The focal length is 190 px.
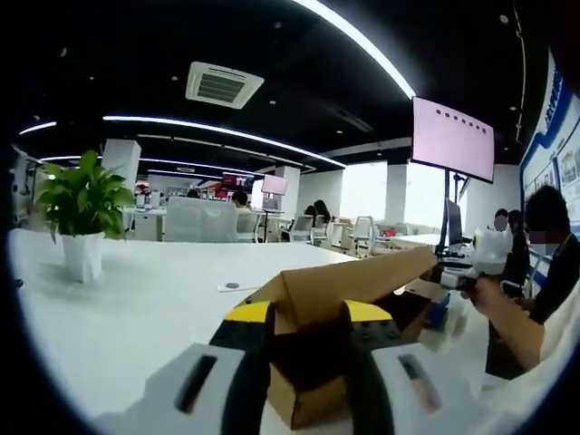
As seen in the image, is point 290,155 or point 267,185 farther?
point 290,155

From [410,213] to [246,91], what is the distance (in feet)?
14.582

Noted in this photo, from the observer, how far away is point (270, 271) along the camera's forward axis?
2.161 ft

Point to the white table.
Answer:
(135, 307)

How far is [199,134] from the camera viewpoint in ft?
13.132

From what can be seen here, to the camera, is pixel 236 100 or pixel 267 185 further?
pixel 267 185

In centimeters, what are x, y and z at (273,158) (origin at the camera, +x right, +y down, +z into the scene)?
(-95.5, -192.1, 567.1)

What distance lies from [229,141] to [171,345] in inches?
212.00

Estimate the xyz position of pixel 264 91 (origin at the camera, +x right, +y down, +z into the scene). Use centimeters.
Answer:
(-60.9, -195.7, 239.8)

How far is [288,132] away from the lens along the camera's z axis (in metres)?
4.047

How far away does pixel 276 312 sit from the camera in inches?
4.33

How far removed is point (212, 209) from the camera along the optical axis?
3.515 ft

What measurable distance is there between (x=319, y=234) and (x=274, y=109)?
258.9cm

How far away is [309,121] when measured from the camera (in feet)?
11.424

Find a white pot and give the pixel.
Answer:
[83, 258]

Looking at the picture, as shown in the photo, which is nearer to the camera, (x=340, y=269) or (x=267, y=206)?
(x=340, y=269)

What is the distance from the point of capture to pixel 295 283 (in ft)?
0.366

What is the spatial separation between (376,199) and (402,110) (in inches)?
114.36

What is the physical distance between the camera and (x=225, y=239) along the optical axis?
1081mm
